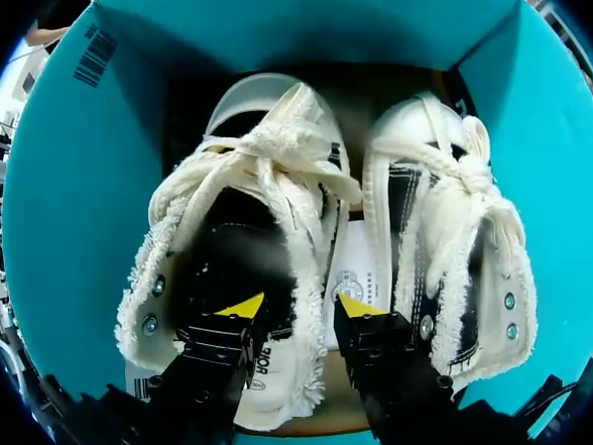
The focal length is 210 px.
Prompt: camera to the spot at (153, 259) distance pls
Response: 66 mm

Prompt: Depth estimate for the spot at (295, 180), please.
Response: 83 mm

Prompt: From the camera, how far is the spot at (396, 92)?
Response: 148 mm

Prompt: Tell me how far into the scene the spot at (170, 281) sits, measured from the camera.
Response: 77 mm

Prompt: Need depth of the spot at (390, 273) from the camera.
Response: 116 mm

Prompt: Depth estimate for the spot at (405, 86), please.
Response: 147 mm

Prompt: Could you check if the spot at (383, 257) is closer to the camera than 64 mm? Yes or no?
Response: no

